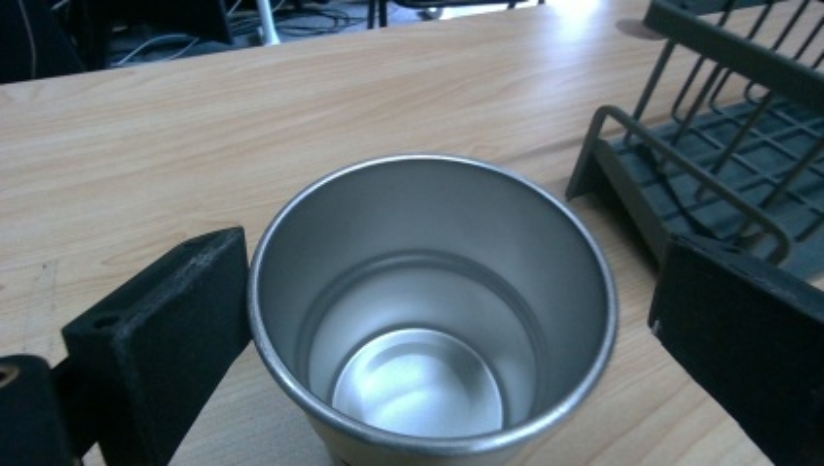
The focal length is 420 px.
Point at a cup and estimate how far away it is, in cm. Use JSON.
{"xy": [434, 305], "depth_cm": 14.7}
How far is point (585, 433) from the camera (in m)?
0.149
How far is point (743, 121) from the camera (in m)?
0.217
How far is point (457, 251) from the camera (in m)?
0.137
